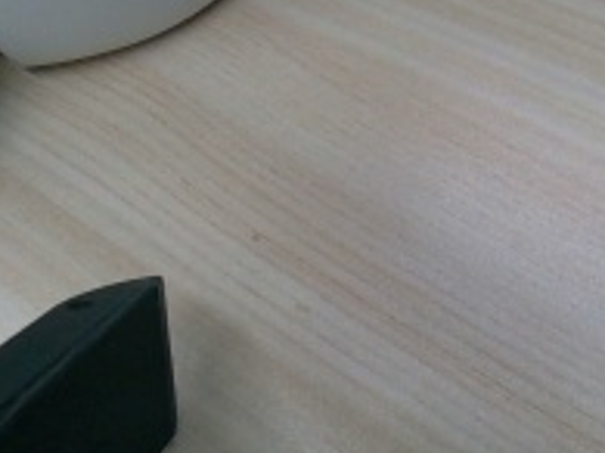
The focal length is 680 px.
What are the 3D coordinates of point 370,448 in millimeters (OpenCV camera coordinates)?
(10, 31, 94)

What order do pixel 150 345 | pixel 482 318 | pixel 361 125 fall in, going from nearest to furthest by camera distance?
pixel 150 345
pixel 482 318
pixel 361 125

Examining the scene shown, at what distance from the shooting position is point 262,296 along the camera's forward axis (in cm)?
10.8

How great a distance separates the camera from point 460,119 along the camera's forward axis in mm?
118

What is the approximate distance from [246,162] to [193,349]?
3.4cm

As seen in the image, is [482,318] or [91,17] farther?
[91,17]

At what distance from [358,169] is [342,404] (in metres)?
0.04

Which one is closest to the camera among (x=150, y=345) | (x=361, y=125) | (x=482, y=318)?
(x=150, y=345)

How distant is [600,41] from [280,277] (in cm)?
7.5

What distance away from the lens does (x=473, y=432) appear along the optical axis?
9.3 cm

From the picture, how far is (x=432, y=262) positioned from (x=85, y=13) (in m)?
0.07

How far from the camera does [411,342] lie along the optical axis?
0.330ft

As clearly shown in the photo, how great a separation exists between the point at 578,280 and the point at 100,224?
7.8 cm

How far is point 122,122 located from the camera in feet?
0.42

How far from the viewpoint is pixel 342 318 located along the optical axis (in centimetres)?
10.4

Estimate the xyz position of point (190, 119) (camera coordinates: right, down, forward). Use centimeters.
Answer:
(-1.9, -1.9, 12.7)

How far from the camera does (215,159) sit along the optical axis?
0.401ft

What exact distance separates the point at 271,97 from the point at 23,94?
1.80 inches

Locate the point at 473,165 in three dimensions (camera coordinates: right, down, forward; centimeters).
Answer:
(2.9, -1.0, 11.3)

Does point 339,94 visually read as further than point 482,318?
Yes

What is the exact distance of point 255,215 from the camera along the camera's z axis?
11.5 centimetres

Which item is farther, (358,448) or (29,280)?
(29,280)

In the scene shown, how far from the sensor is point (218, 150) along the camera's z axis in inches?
4.84
